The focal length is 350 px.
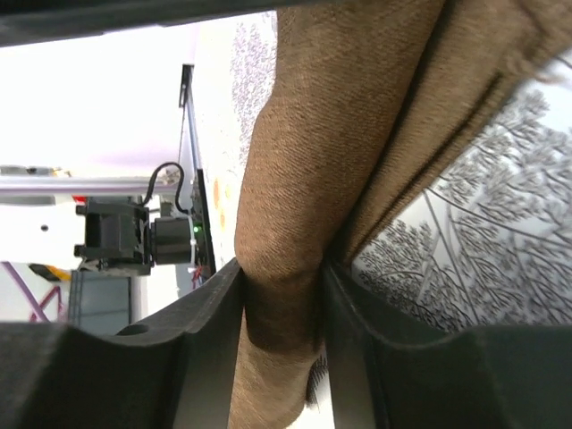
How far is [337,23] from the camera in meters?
0.09

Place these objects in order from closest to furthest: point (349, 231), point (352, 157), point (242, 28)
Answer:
point (352, 157) → point (349, 231) → point (242, 28)

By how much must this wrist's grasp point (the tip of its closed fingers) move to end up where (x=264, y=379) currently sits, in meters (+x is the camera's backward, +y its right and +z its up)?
(-0.003, -0.008, -0.051)

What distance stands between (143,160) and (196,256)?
0.40 metres

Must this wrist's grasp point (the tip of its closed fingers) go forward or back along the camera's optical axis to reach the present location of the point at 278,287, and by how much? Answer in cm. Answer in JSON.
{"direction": "back", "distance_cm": 2.0}

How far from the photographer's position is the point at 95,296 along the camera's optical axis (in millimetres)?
2164

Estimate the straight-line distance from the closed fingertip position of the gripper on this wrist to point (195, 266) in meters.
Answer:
0.35

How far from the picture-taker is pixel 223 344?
9.7cm

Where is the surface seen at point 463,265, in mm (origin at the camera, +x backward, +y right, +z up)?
(-91, 46, -12)

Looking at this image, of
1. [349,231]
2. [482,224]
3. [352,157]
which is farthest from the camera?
[349,231]

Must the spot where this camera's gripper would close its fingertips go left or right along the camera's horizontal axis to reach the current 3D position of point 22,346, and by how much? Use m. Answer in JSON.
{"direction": "left", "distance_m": 0.024}

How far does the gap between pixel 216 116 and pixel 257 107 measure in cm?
14.9

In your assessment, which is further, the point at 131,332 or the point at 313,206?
the point at 313,206

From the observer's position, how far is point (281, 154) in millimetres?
113

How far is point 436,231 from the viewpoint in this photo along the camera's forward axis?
10.0cm

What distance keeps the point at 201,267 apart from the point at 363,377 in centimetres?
41.6

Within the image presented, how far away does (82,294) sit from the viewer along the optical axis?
2.14m

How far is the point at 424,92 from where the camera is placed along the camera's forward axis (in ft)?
0.32

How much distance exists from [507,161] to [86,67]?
0.64 meters

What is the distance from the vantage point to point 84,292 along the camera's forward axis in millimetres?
2145

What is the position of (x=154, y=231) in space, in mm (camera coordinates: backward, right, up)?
(-440, -166, -17)

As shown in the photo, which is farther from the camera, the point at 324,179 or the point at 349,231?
the point at 349,231

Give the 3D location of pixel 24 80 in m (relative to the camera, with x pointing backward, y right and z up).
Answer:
(-0.545, -0.411, 0.216)

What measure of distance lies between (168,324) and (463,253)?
7.5cm

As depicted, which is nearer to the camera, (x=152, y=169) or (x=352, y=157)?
(x=352, y=157)

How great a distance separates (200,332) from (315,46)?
8.0 cm

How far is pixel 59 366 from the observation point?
0.109ft
